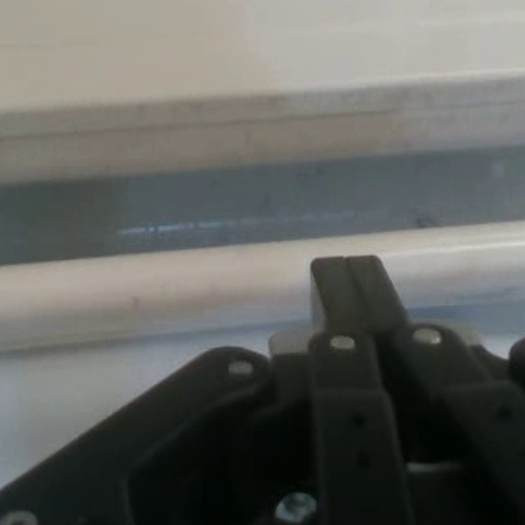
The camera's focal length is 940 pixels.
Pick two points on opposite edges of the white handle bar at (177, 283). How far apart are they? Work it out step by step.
Physical span ≈ 2.4 cm
Edge pixels: (175, 253), (182, 332)
Apparent span = sqrt((182 - 175)^2 + (332 - 253)^2) = 79 px
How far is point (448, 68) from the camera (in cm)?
27.9
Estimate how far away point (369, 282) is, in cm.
16.5
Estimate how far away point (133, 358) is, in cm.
53.7
